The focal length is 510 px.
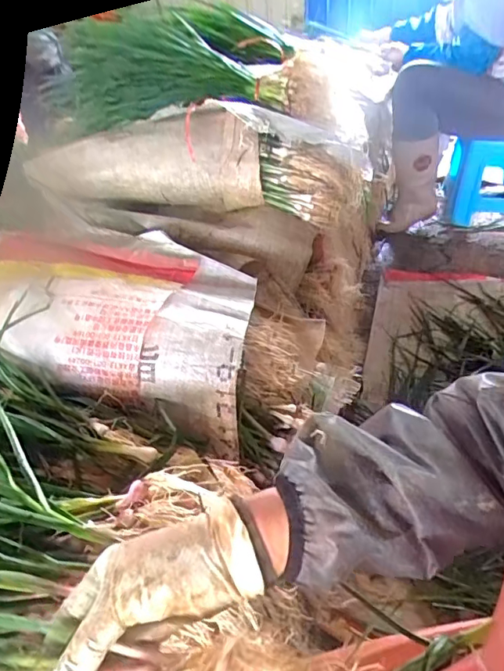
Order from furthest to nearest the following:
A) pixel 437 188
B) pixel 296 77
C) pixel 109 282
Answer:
pixel 437 188 → pixel 296 77 → pixel 109 282

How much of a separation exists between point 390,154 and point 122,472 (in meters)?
1.327

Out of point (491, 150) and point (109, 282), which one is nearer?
point (109, 282)

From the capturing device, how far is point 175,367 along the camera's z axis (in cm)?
58.6

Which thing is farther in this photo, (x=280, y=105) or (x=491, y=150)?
(x=491, y=150)

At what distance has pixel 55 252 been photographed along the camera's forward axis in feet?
2.506

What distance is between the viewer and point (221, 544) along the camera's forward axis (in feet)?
0.964

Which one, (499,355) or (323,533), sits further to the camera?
(499,355)

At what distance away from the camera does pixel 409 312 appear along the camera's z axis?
1.326 meters

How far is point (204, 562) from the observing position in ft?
0.952

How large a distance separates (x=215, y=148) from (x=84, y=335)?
1.517 ft

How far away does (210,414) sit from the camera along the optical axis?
592 millimetres

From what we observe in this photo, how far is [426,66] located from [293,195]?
27.36 inches

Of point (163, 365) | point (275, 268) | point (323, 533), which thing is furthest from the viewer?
point (275, 268)

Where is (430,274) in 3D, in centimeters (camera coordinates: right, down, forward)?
(52.2, -17.9, 148.2)

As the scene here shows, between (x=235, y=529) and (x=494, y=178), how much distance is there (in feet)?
6.917

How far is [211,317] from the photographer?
0.629 meters

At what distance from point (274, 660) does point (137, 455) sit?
0.280 meters

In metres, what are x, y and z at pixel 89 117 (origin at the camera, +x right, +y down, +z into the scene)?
(-0.312, -0.419, 0.976)

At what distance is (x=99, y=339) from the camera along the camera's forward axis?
0.595m

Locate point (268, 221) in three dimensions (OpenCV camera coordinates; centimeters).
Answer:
(3.0, -20.4, 91.1)

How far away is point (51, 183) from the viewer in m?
0.994

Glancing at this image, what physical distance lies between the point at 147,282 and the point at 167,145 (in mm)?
367
